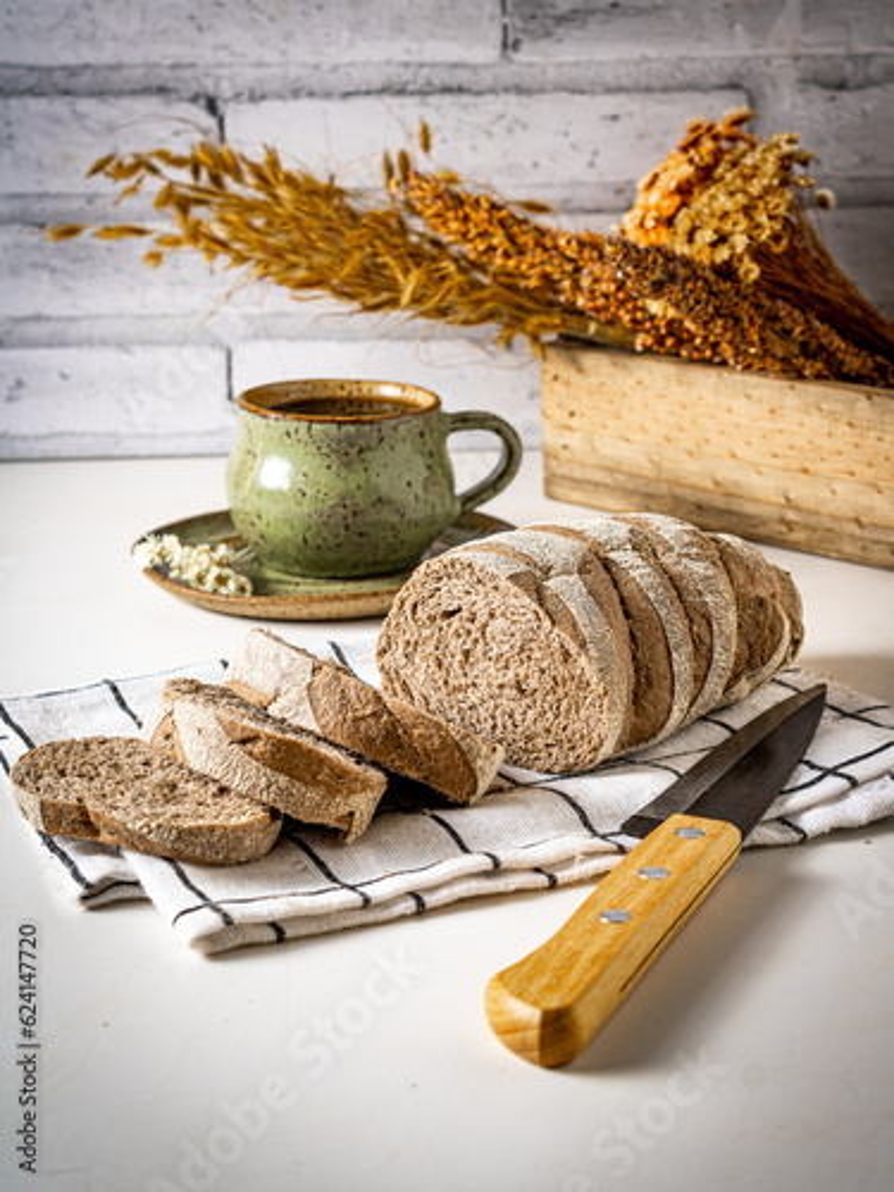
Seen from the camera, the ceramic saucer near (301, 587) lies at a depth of 88.7 centimetres.
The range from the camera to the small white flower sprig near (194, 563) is 88.5 centimetres.
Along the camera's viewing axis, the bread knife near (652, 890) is 63.8 centimetres out.
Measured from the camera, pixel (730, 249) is 93.5 centimetres away.
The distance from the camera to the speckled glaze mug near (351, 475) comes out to 86.5 centimetres.
